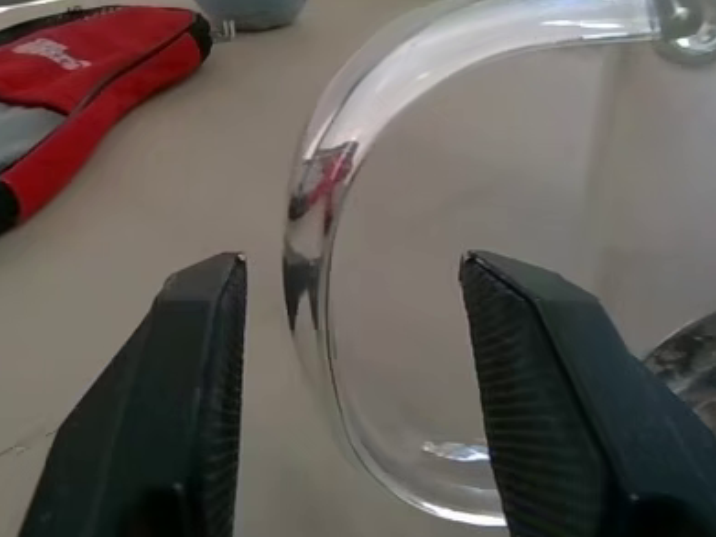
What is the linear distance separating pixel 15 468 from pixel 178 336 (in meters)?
0.082

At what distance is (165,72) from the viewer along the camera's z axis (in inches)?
12.45

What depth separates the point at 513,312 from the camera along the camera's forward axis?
0.083 m

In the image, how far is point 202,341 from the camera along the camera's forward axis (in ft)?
0.240

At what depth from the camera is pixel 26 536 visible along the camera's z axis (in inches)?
2.42

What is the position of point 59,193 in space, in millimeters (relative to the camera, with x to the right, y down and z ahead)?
(-100, -25, 234)

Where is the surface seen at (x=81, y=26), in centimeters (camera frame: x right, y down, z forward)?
(-13.1, -11.5, 32.5)

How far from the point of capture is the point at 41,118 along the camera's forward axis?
0.252 m

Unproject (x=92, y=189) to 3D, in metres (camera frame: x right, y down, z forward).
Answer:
(-0.090, -0.027, 0.236)

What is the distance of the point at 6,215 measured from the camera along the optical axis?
0.688 feet

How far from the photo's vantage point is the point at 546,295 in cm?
8.1

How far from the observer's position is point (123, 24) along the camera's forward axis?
1.092ft

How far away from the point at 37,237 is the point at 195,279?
0.144 meters

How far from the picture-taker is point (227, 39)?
1.291 ft

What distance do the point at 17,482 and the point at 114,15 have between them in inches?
10.77
